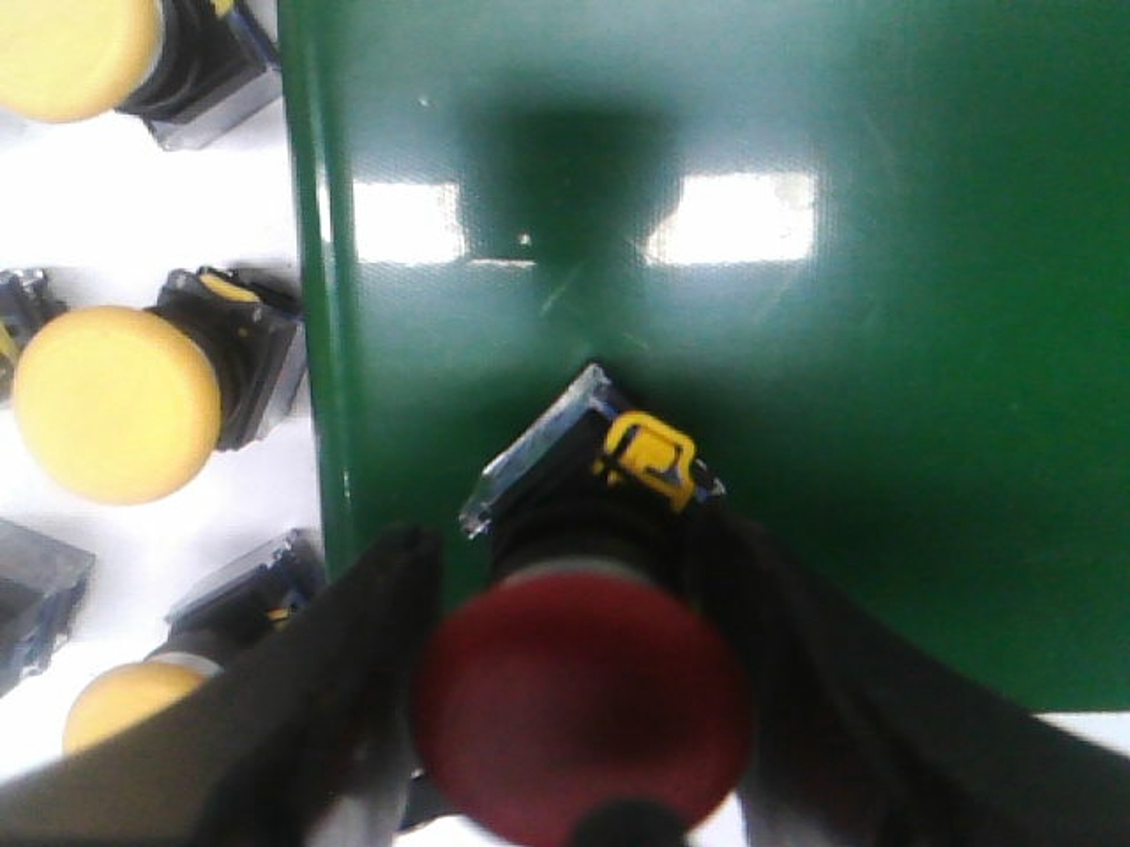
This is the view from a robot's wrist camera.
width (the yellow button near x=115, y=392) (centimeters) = 3.9
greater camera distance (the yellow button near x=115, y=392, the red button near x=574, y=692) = yellow button
